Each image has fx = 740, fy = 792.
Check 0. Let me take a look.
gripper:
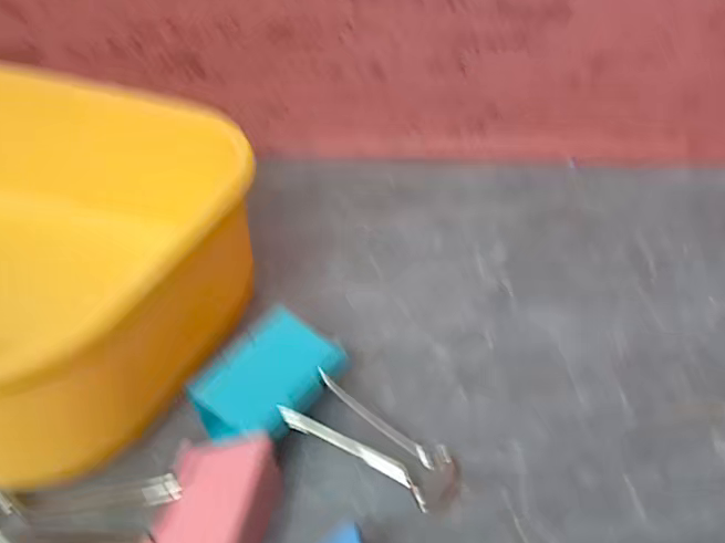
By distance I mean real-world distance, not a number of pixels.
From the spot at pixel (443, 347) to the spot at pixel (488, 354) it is 21 mm.
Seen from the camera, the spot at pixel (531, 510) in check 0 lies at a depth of 264 mm.
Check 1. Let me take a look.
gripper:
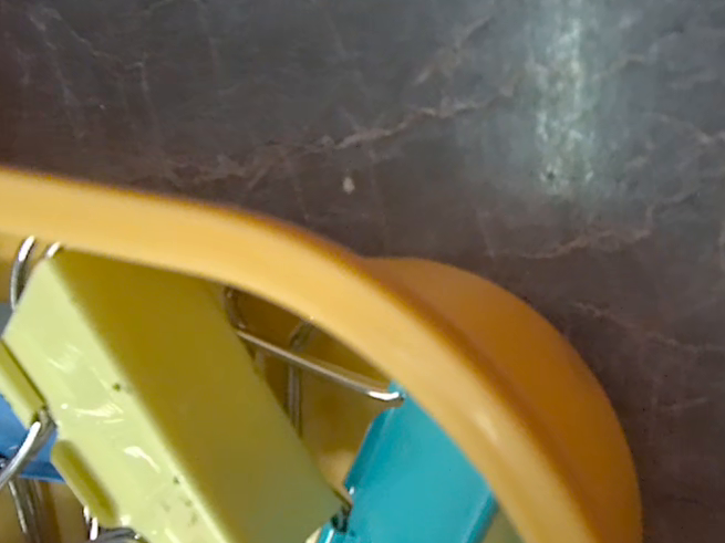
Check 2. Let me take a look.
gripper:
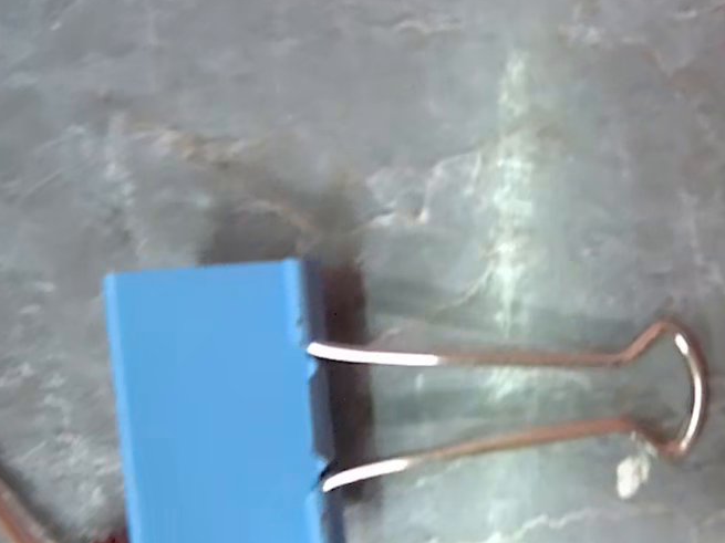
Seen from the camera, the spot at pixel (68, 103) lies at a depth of 169 mm.
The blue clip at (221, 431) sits 135 mm from the camera.
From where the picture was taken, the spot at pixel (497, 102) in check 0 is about 465 mm away.
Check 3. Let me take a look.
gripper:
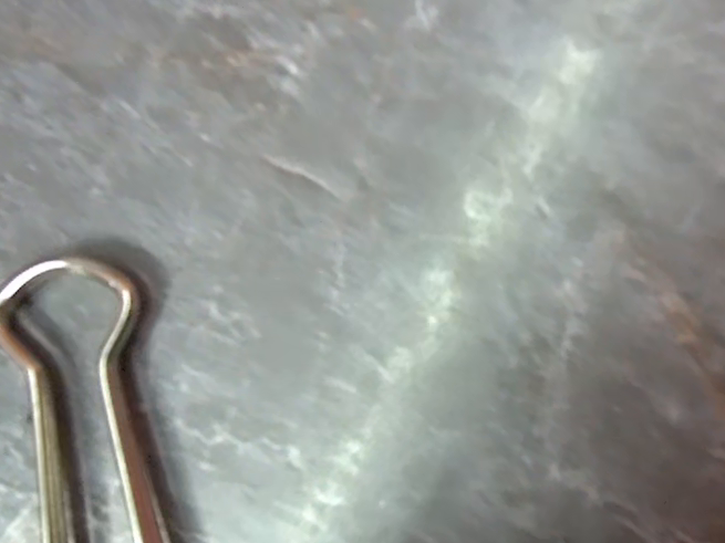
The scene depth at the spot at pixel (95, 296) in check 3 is 119 mm.
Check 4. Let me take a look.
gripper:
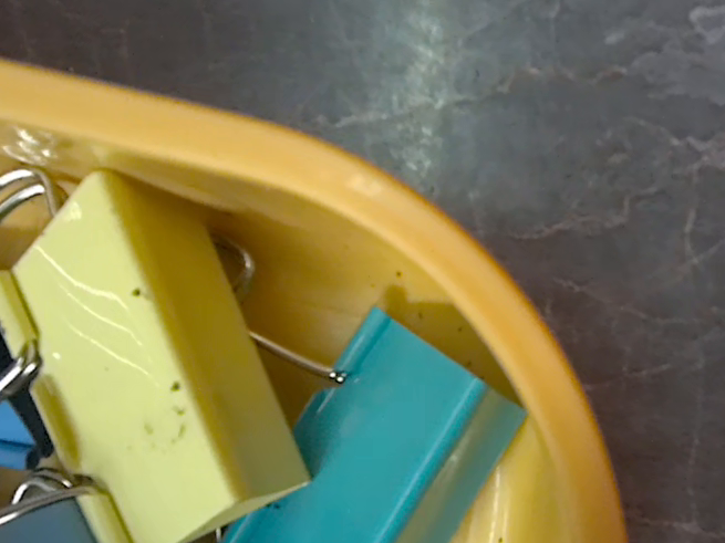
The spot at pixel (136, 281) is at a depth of 121 mm.
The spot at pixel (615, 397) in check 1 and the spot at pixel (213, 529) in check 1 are 65 mm apart.
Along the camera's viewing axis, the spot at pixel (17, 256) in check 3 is 124 mm out.
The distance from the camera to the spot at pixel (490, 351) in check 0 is 328 mm.
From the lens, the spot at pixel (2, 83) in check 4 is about 91 mm away.
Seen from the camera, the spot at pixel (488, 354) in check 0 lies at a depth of 327 mm.
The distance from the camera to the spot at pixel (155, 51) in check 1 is 160 mm.
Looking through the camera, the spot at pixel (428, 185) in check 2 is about 138 mm away.
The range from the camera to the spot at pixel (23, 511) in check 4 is 125 mm.
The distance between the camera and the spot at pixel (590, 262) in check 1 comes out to 121 mm.
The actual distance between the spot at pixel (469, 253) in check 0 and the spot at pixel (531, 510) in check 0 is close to 152 mm.
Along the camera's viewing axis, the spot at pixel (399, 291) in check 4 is 140 mm out.
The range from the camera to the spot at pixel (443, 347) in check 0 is 334 mm.
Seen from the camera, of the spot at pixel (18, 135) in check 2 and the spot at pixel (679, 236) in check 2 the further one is the spot at pixel (18, 135) in check 2.
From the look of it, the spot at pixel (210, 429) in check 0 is 308 mm from the camera.
